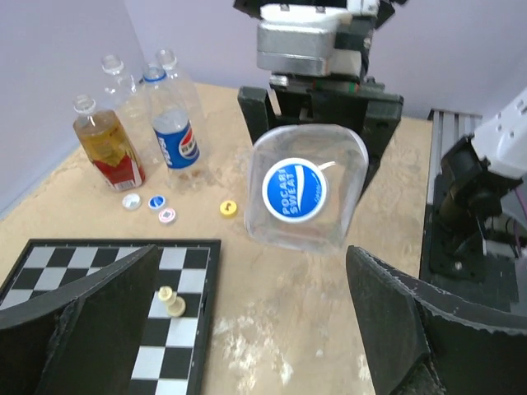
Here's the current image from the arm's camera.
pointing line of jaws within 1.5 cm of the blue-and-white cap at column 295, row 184 No.
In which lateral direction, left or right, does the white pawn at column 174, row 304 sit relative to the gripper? Left.
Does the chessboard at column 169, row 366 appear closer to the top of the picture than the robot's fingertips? No.
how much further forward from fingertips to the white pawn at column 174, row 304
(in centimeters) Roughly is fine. 9 cm.
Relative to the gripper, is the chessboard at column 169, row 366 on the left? Yes.
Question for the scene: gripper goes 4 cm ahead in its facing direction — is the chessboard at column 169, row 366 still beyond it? No.
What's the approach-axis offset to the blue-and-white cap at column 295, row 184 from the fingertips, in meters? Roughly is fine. 0.02 m.
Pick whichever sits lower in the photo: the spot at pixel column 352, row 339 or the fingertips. The spot at pixel column 352, row 339.
